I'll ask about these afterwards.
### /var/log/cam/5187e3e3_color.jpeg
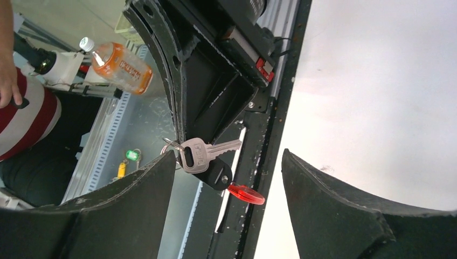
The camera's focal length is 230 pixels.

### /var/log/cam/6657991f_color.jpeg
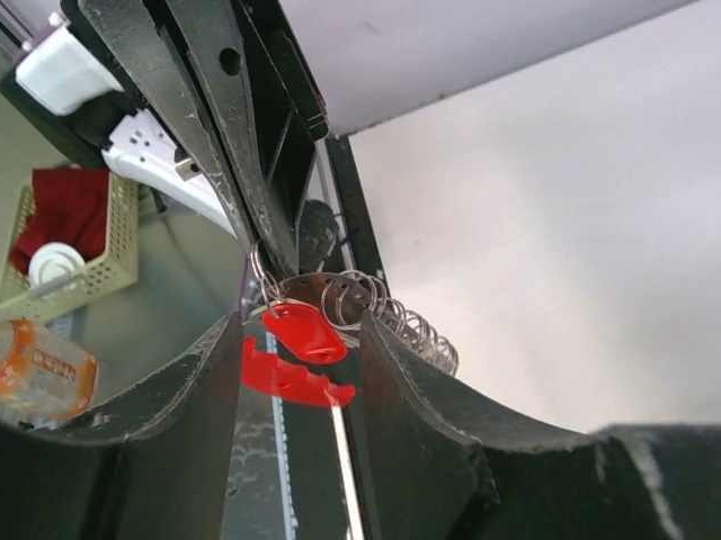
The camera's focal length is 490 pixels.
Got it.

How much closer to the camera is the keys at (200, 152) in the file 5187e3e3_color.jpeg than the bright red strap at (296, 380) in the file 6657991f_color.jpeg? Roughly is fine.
6 cm
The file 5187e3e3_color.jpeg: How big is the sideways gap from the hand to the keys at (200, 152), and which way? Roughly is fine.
2 cm to the left
